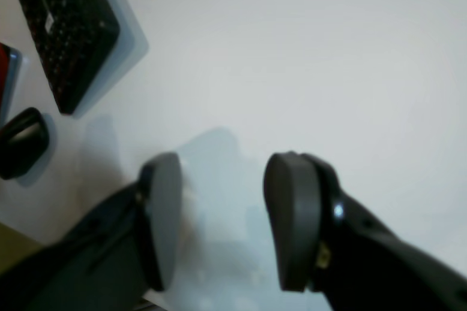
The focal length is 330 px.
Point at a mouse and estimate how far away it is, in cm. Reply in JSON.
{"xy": [21, 141], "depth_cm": 38.9}
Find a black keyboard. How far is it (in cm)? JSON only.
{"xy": [66, 8], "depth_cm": 33.2}
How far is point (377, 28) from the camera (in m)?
0.207
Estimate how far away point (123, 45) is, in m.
0.338
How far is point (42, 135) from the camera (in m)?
0.388
